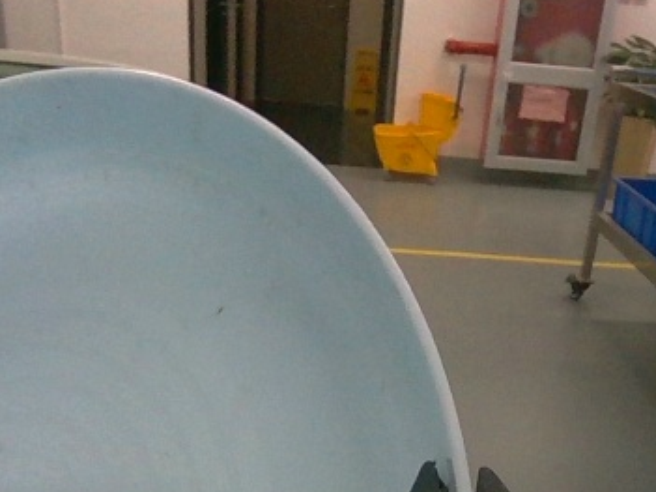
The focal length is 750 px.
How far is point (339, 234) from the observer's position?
109 mm

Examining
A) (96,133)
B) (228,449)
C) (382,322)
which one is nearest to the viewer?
(382,322)

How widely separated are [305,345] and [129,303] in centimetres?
3.8

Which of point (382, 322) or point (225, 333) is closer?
point (382, 322)

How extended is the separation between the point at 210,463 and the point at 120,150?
0.198 ft

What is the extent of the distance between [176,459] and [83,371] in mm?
28

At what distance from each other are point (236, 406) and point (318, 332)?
0.019 meters

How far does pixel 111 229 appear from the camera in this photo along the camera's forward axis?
14.5 centimetres

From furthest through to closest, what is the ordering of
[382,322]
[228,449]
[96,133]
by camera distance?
1. [96,133]
2. [228,449]
3. [382,322]

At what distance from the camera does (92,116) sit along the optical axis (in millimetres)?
144

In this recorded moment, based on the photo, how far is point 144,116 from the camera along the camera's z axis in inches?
5.43

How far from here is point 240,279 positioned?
0.425ft

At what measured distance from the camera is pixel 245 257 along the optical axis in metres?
0.129

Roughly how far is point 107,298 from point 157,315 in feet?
0.040

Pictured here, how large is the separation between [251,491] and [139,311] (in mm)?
41

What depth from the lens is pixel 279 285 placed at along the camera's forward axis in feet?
0.408

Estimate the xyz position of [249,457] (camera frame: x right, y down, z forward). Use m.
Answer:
(-0.013, 0.034, 0.119)

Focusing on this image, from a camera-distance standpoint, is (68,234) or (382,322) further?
(68,234)

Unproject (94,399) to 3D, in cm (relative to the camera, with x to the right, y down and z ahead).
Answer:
(-4.2, 2.8, 13.5)

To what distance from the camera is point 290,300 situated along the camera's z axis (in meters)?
0.123

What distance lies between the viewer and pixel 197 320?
0.133 metres

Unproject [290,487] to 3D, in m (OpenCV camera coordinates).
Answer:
(-0.006, 0.038, 0.115)

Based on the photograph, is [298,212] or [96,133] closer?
[298,212]
